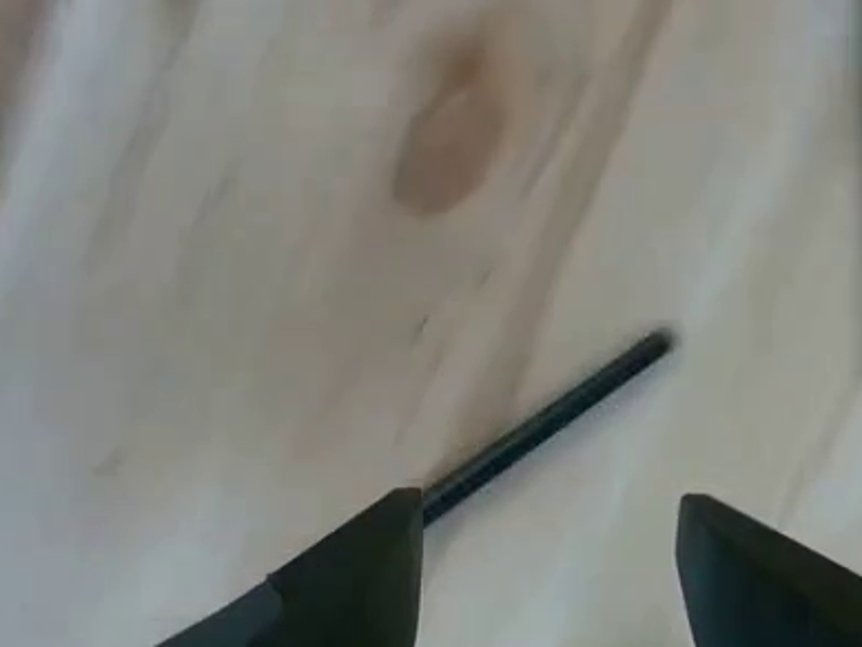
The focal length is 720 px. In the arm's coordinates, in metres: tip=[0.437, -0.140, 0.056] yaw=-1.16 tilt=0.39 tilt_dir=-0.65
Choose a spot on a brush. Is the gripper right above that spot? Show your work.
Brush: pixel (539, 433)
Going straight down, the gripper lands at: (477, 464)
Offset right in the picture ≈ 0.014 m
Offset up in the picture ≈ 0.006 m
Picture right, in the arm's axes = (cos(yaw), sin(yaw)) = (cos(-1.16), sin(-1.16)) = (0.399, -0.917)
Picture up, in the arm's axes = (-sin(yaw), cos(yaw)) = (0.917, 0.399)
Move = offset right × picture right + offset up × picture up = 0.014 × (0.399, -0.917) + 0.006 × (0.917, 0.399) = (0.011, -0.010) m
New position = tip + move = (0.437, -0.140) + (0.011, -0.010) = (0.448, -0.150) m
Distance to move = √(0.011² + (-0.010)²) = 0.015 m
Lined up (within 0.02 m)? 0.015 < 0.02, so yes
